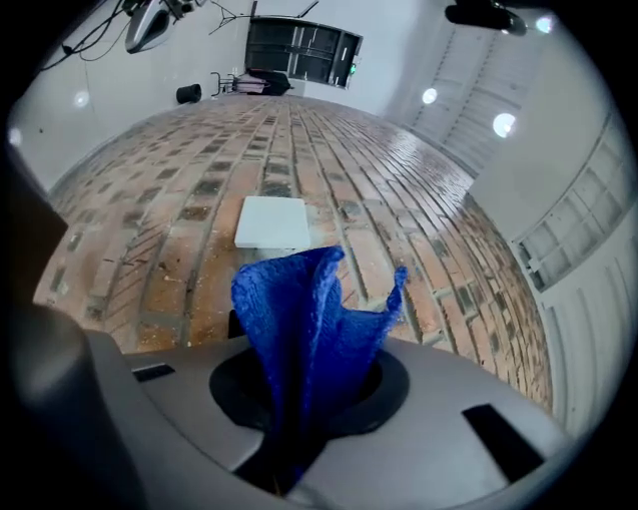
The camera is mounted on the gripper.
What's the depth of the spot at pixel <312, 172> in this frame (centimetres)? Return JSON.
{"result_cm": 29.6}
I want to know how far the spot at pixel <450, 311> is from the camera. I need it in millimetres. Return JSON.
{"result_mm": 176}
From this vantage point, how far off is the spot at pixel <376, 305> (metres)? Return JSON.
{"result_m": 0.161}
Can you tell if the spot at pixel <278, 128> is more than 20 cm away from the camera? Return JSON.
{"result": true}
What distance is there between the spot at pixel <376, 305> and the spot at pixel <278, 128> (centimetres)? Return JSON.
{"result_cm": 64.3}
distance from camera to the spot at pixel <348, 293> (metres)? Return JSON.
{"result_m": 0.163}
